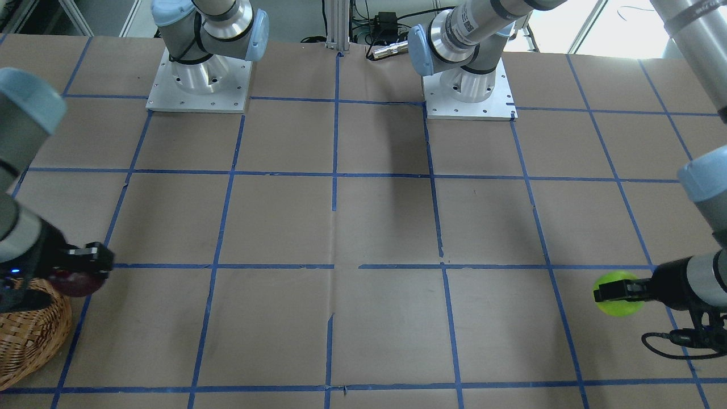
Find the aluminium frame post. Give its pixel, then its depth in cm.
(337, 11), 109.2 cm
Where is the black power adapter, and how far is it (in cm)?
(387, 20), 224.9 cm
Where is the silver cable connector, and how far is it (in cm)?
(394, 49), 117.6 cm
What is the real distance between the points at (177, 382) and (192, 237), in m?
0.294
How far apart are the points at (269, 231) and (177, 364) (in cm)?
31.4
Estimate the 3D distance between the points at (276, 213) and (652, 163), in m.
0.972
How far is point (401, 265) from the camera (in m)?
0.861
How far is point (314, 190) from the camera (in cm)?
94.6
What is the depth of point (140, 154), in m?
0.977
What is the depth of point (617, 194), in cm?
98.3
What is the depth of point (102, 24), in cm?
240.2
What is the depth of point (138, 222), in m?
0.879
